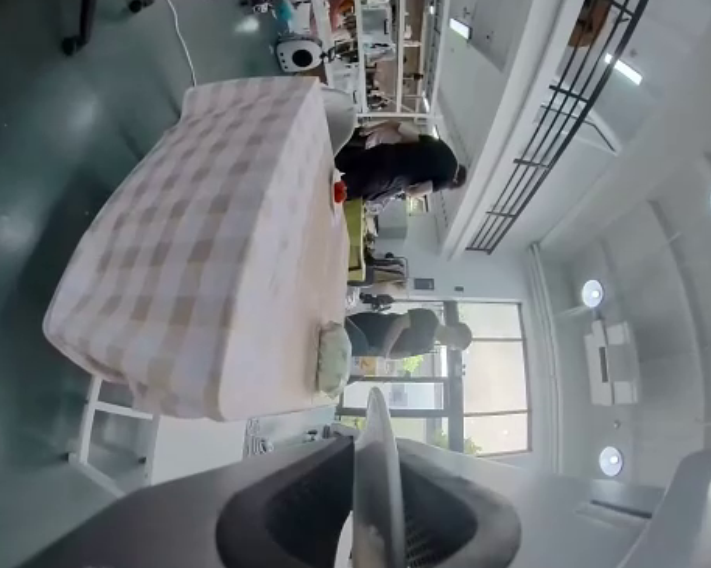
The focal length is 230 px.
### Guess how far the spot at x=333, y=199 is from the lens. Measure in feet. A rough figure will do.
2

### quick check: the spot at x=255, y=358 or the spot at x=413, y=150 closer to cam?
spot at x=255, y=358

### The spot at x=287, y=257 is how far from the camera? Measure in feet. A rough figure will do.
1

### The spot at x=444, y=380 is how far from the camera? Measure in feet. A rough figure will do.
15

